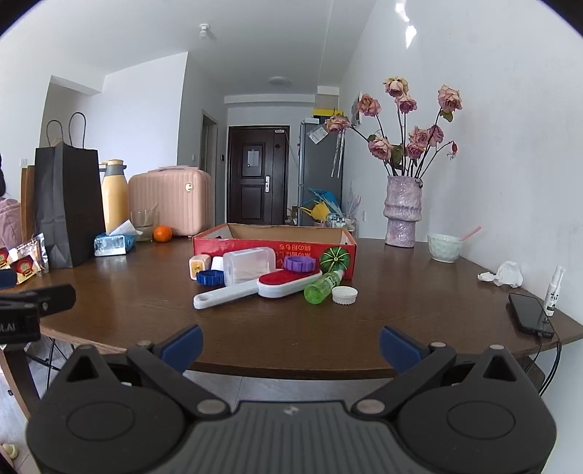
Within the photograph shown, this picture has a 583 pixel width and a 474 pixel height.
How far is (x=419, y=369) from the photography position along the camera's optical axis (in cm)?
7.0

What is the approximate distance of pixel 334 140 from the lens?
3113mm

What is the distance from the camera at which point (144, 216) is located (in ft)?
2.664

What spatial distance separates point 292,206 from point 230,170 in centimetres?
141.4

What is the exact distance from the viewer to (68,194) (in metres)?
0.481

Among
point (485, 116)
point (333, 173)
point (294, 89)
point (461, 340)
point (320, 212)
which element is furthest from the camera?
point (294, 89)

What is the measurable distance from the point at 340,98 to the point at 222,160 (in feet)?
7.850

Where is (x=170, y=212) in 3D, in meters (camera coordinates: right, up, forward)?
(-0.414, 0.174, 0.843)

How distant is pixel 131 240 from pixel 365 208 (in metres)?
1.854

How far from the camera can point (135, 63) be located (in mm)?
2322

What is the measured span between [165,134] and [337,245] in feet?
9.920

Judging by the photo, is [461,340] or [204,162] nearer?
[461,340]

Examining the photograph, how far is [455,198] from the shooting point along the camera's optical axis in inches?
31.74

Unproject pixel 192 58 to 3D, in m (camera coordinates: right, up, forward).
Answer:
(-1.261, 2.576, 2.503)

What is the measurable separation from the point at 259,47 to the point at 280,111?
2127 millimetres

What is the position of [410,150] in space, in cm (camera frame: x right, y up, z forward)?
(34.8, 33.5, 70.0)

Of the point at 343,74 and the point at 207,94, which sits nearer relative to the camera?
the point at 343,74

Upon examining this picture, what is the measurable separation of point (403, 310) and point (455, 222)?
2.058 feet

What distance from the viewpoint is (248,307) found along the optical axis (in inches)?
15.11

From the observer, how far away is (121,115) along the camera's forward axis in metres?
2.534

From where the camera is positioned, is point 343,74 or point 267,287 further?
point 343,74

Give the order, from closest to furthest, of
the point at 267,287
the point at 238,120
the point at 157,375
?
the point at 157,375, the point at 267,287, the point at 238,120

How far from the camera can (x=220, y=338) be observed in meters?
0.298
